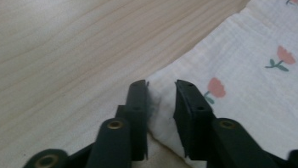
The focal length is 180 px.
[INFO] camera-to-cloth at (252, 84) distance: 0.137 meters
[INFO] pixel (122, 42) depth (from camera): 0.133 meters
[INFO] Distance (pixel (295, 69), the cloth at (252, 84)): 0.047 meters
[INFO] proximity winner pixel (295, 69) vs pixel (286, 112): pixel (286, 112)
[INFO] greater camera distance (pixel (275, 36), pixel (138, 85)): pixel (275, 36)
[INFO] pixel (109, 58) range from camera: 0.124 meters
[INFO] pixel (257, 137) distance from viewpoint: 0.116 meters
